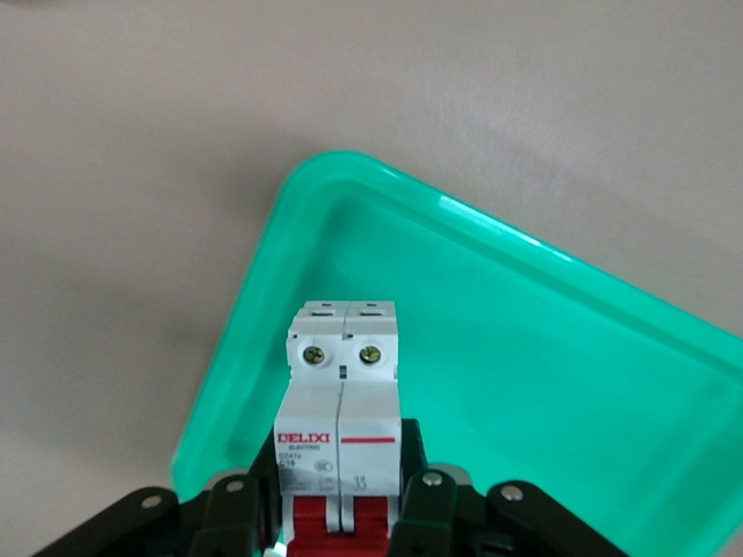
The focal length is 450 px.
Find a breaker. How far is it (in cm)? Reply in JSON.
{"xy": [339, 424], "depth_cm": 12.4}
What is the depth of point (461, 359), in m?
0.28
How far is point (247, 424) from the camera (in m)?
0.30
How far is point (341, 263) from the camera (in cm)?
27.0
